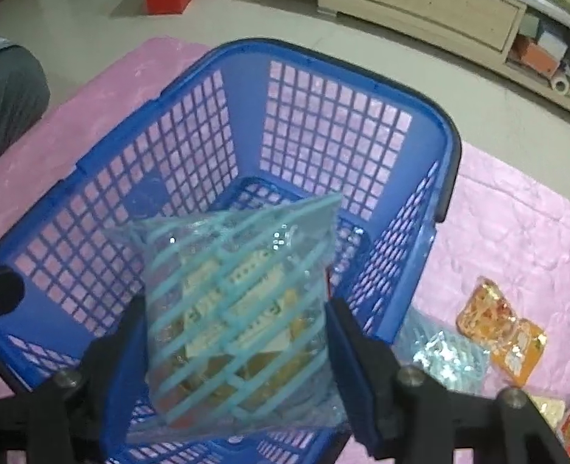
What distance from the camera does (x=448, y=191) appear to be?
0.612 ft

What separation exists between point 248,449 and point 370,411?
17.9 cm

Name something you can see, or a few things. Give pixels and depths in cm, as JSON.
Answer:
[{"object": "blue basket", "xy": [432, 184], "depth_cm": 19.2}, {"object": "striped snack bag", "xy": [238, 313], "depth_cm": 9.9}]

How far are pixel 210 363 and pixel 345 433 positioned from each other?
0.064 m

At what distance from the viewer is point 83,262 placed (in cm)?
20.5

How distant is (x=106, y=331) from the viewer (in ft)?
0.815

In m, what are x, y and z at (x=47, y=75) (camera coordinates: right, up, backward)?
(-0.910, 0.601, -1.135)

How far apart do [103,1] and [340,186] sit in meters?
1.924

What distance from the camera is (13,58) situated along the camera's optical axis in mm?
509

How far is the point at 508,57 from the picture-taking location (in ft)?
3.973

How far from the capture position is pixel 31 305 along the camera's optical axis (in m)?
0.166

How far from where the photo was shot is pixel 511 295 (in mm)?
298

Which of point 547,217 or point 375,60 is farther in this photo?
point 375,60

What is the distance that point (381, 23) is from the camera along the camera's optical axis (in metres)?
1.341

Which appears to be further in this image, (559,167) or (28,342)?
(559,167)

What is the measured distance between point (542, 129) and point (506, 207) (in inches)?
45.38

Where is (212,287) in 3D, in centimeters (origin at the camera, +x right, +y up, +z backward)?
(-2.0, -1.6, -10.3)

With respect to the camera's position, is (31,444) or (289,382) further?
(289,382)
